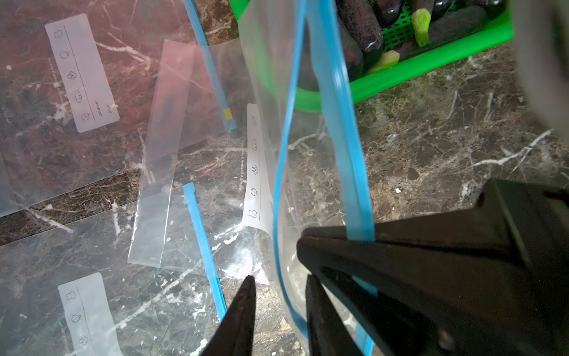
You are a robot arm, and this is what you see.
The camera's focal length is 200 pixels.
### Where along the depth axis is the bag label at (x=72, y=41), counting from the camera? Reply in plain English.
Close to 0.258 m.

### What's the distance to the green basket at (x=496, y=33) from the camera position? Reply in plain English.
Looks like 0.187 m.

### will need to grip the bag label at (x=72, y=41), how wide is it
Reply in plain English.
roughly 0.053 m

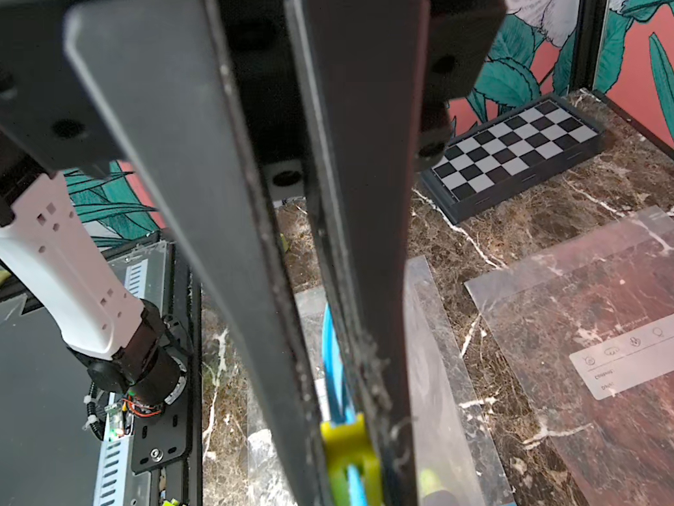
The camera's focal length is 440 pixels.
### Where along the depth axis is the checkerboard at (x=538, y=140), counting from the camera? Reply in plain English.
Close to 0.640 m.

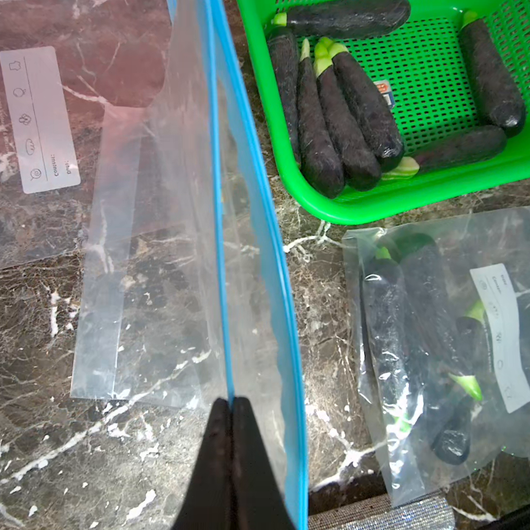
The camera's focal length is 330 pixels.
### Where along the depth axis is the dark eggplant at (x=496, y=93), counting from the camera? Reply in plain English.
Close to 0.391 m.

